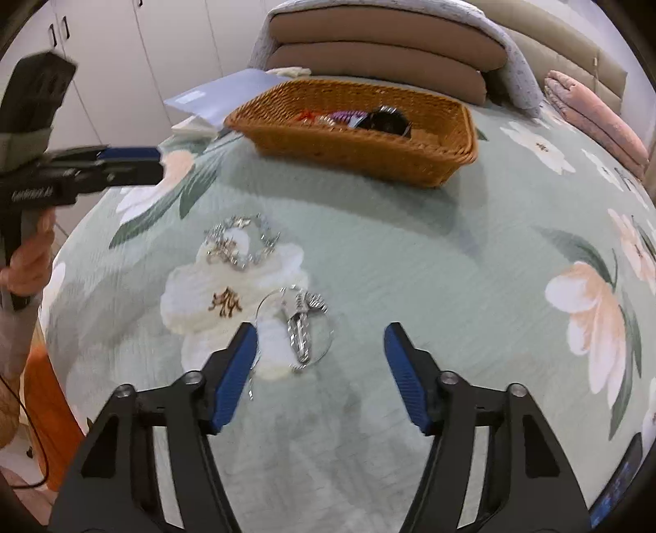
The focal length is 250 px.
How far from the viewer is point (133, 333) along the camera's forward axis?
0.177 m

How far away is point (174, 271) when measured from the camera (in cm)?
21.2

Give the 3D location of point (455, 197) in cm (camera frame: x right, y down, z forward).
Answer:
(14.8, -7.1, 24.1)

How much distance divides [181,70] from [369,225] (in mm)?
1322

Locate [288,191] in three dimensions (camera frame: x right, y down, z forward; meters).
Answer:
(-0.033, -0.076, 0.261)

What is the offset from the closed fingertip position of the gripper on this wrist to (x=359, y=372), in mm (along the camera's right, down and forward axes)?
(25, 35, 25)

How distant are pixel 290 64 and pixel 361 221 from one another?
2.088ft

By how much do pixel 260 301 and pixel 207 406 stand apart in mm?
127

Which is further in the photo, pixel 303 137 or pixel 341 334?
pixel 303 137

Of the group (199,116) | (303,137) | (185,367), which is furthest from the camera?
(199,116)

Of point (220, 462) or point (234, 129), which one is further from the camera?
point (234, 129)

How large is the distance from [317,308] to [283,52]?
0.752 metres

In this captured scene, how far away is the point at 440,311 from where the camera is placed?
17.2cm

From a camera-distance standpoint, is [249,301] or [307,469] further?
[249,301]

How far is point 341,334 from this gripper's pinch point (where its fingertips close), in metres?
0.046

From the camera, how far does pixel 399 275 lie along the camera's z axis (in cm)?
19.3

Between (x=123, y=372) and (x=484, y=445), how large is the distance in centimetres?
28.8

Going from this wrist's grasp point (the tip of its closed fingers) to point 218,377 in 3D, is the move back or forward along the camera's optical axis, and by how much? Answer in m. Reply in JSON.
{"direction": "back", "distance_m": 0.056}

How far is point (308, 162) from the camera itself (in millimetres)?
288

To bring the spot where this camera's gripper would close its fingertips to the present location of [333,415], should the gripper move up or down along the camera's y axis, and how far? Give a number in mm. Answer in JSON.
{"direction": "down", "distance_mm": 60}

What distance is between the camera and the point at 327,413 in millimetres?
140

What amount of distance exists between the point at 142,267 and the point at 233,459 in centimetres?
20.4

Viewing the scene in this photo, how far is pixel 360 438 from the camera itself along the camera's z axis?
128 mm

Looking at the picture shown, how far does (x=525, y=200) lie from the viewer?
23.6 centimetres

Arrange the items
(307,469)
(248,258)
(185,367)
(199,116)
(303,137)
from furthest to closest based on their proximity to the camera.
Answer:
1. (199,116)
2. (303,137)
3. (248,258)
4. (185,367)
5. (307,469)

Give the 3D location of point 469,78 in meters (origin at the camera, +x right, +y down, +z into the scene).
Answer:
(0.366, -0.450, 0.410)

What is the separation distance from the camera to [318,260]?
20.7 centimetres
